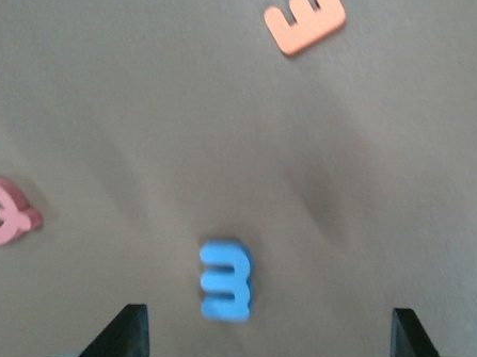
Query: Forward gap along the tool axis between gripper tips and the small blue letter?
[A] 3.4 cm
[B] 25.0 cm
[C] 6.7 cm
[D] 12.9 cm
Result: A
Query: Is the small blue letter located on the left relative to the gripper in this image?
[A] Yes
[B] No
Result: A
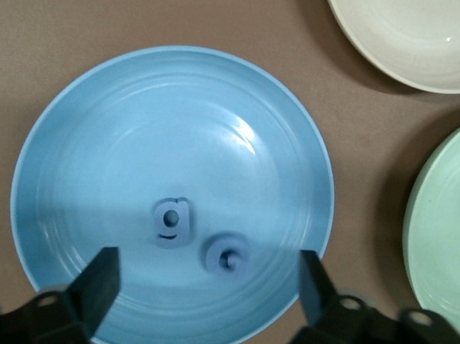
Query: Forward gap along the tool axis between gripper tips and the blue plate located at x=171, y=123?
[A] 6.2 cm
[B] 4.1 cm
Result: A
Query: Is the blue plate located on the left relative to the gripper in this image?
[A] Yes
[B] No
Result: A
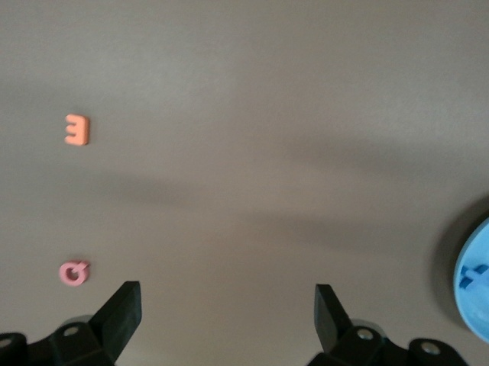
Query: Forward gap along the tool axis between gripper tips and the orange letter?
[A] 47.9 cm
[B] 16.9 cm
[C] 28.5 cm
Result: B
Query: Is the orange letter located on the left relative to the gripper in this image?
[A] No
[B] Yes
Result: B
